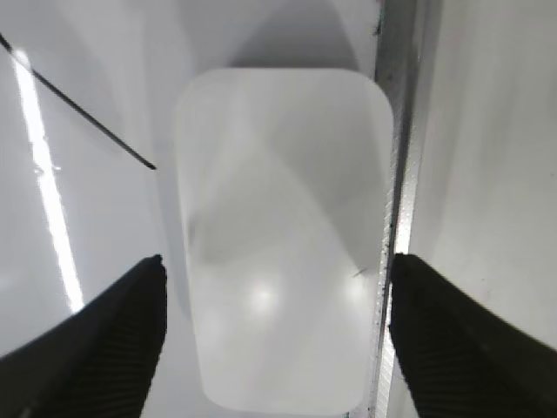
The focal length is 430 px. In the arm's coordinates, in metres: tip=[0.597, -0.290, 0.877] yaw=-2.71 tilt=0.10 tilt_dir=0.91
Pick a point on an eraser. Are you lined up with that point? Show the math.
Eraser: at (284, 236)
Spot straight below the gripper: (280, 241)
Offset right in the picture ≈ 0.001 m
Offset up in the picture ≈ 0.002 m
Picture right, in the arm's axes = (cos(yaw), sin(yaw)) = (cos(-2.71), sin(-2.71)) = (-0.908, -0.418)
Picture up, in the arm's axes = (-sin(yaw), cos(yaw)) = (0.418, -0.908)
Move = offset right * picture right + offset up * picture up = 0.001 * (-0.908, -0.418) + 0.002 * (0.418, -0.908) = (0.000, -0.002) m
Target = tip + move = (0.597, -0.290) + (0.000, -0.002) = (0.597, -0.292) m
Distance to move = sqrt(0.000^2 + (-0.002)^2) = 0.002 m
Lined up (within 0.02 m)? 0.002 < 0.02, so yes
